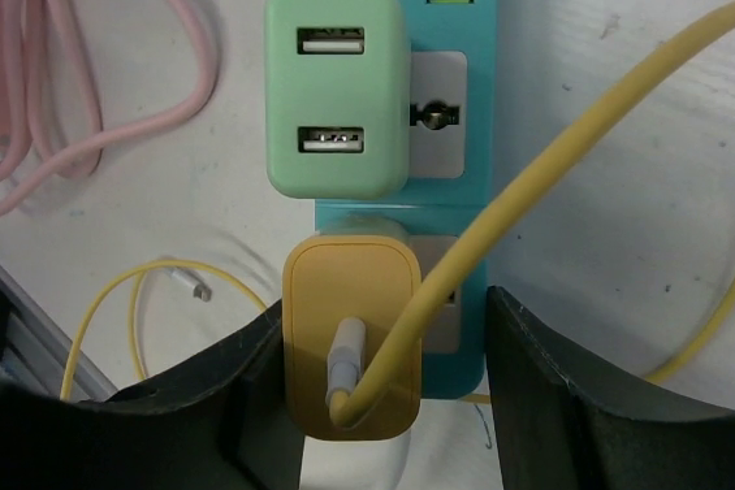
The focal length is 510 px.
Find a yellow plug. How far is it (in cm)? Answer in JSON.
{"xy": [357, 270], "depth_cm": 10.3}
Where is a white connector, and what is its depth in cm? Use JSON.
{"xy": [345, 361], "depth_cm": 9.6}
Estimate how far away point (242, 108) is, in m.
0.220
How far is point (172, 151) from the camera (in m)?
0.248
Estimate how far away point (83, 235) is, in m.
0.297
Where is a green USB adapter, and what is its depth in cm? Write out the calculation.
Pixel: (336, 34)
Endpoints: (266, 90), (409, 90)
Apparent span = 409 - 266 = 143 px
Physical span ≈ 2.8 cm
Distance from the camera = focal length × physical span / apparent span = 510 × 2.8 / 143 = 10.0 cm
